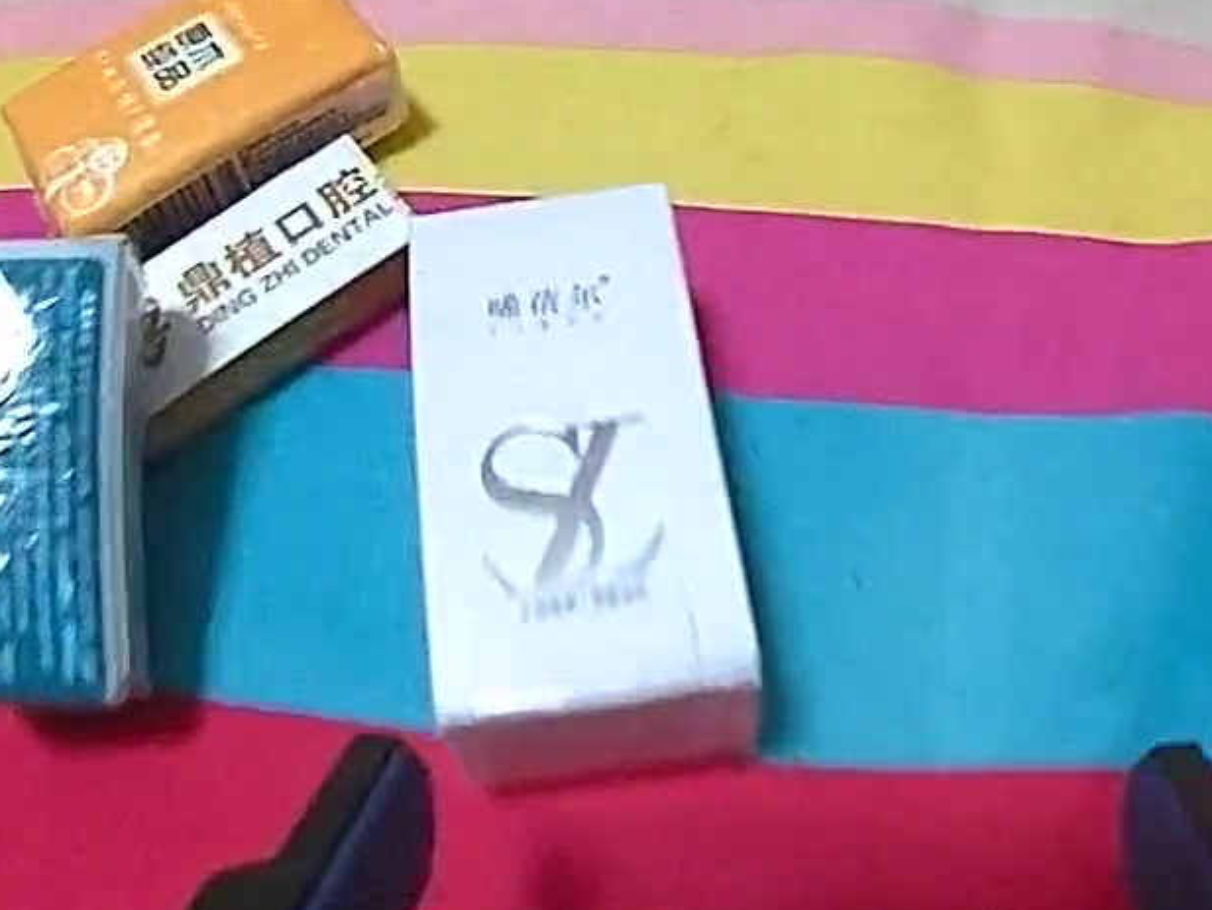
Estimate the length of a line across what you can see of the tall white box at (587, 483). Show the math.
Actual size ≈ 4.1 cm
Opposite edges: (418, 506), (722, 466)
Size in pixels = √((722 − 418)² + (506 − 466)²) = 307 px
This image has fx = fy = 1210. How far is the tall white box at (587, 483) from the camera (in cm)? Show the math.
Distance from the camera = focal length × actual size ÷ size in pixels = 1210 × 4.1 ÷ 307 = 16.2 cm
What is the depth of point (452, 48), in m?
0.25
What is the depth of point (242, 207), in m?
0.20
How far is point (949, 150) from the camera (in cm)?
23.9
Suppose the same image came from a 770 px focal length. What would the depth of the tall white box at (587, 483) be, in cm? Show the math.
Distance from the camera = focal length × actual size ÷ size in pixels = 770 × 4.1 ÷ 307 = 10.3 cm
